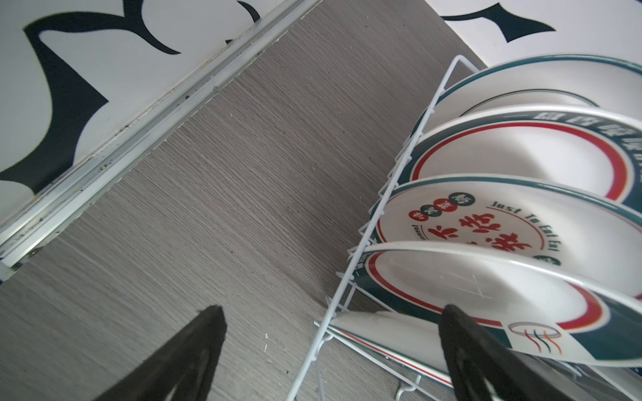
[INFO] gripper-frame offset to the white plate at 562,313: Right: 6 inches / down: 2 inches / forward: 1 inch
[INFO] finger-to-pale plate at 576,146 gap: 7 inches
